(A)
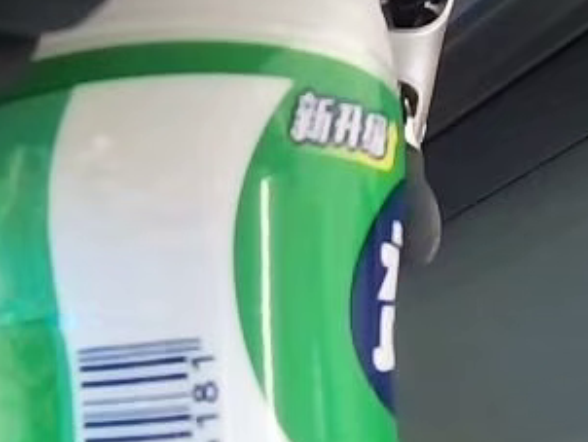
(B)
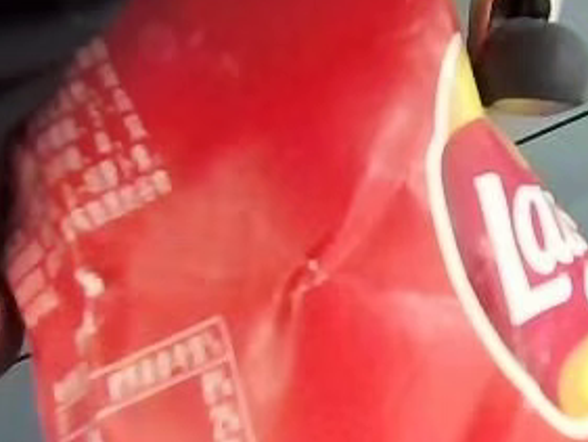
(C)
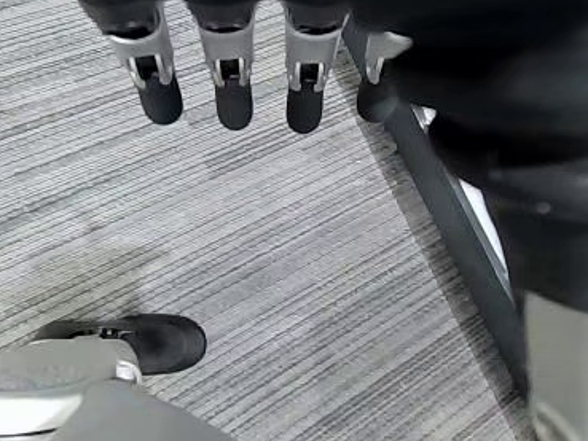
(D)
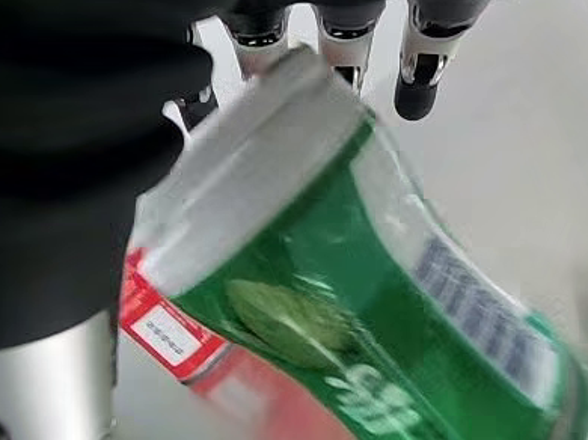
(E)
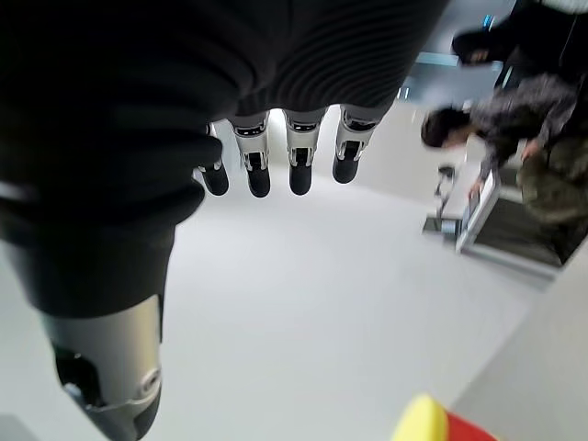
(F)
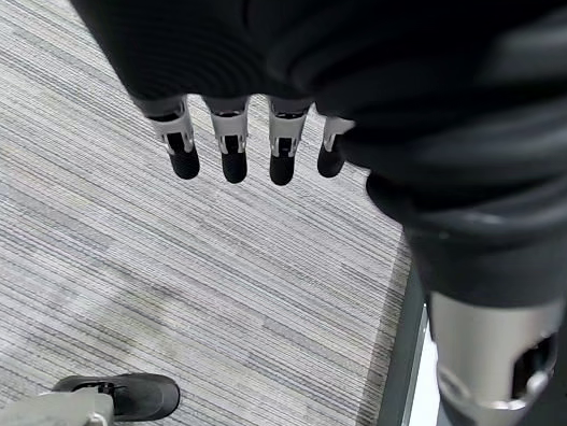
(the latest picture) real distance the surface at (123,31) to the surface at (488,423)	12.7 centimeters
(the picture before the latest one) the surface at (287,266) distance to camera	114.0 centimeters
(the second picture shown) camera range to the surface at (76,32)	6.3 centimeters
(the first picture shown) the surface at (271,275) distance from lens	6.4 centimeters
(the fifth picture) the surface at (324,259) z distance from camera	117.2 centimeters
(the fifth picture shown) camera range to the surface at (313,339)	90.9 centimeters
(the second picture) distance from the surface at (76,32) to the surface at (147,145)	1.5 centimeters
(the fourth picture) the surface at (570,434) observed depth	10.6 centimeters
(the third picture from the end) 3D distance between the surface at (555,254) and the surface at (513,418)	12.2 centimeters
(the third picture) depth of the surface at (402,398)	69.9 centimeters
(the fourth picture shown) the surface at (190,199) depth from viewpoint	8.2 centimeters
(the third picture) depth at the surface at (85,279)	58.7 centimeters
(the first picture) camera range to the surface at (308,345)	6.4 centimeters
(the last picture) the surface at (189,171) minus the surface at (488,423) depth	10.7 centimeters
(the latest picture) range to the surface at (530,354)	7.0 centimeters
